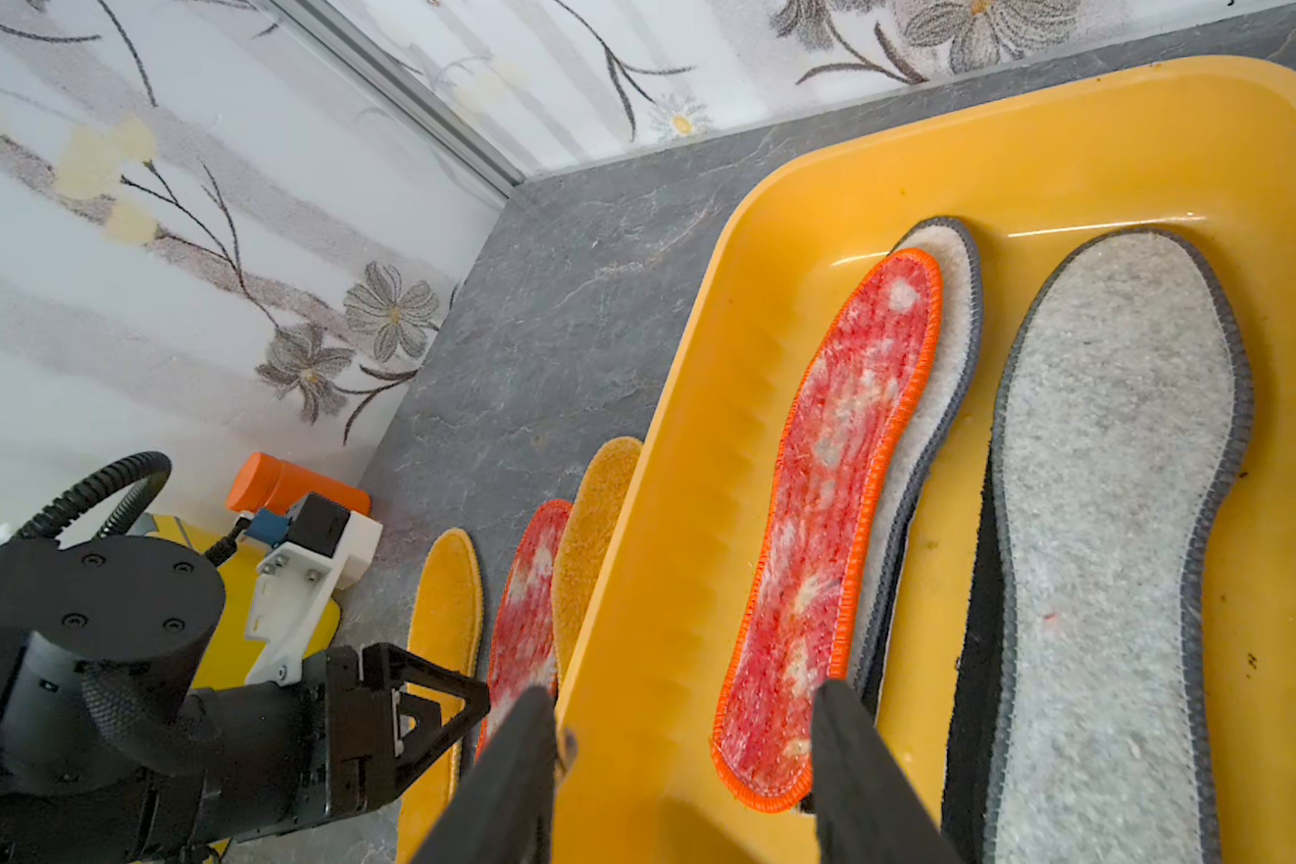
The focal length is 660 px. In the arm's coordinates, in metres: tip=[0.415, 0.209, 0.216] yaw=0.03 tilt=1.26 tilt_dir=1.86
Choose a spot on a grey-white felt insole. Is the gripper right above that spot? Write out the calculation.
Grey-white felt insole: pixel (1124, 402)
Spot straight below the gripper: (1042, 854)
Offset right in the picture ~ 0.071 m
Offset up in the picture ~ 0.126 m
Picture right, in the arm's axes = (cos(yaw), sin(yaw)) = (cos(0.03), sin(0.03)) = (1.000, 0.030)
Picture up, in the arm's axes = (-sin(yaw), cos(yaw)) = (-0.030, 1.000)
Move = offset right * picture right + offset up * picture up = 0.071 * (1.000, 0.030) + 0.126 * (-0.030, 1.000) = (0.067, 0.128) m
Target = tip + move = (0.415, 0.209) + (0.067, 0.128) = (0.482, 0.337) m
Distance to move = sqrt(0.067**2 + 0.128**2) = 0.144 m
Lined up (within 0.02 m)? 0.144 >= 0.02, so no
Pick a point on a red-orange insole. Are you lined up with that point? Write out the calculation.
Red-orange insole: pixel (870, 370)
Spot straight below the gripper: (1042, 854)
Offset right in the picture ~ -0.016 m
Offset up in the picture ~ 0.177 m
Picture right, in the arm's axes = (cos(yaw), sin(yaw)) = (cos(0.03), sin(0.03)) = (1.000, 0.030)
Picture up, in the arm's axes = (-sin(yaw), cos(yaw)) = (-0.030, 1.000)
Move = offset right * picture right + offset up * picture up = -0.016 * (1.000, 0.030) + 0.177 * (-0.030, 1.000) = (-0.021, 0.177) m
Target = tip + move = (0.415, 0.209) + (-0.021, 0.177) = (0.394, 0.386) m
Distance to move = sqrt((-0.021)**2 + 0.177**2) = 0.178 m
Lined up (within 0.02 m)? 0.178 >= 0.02, so no
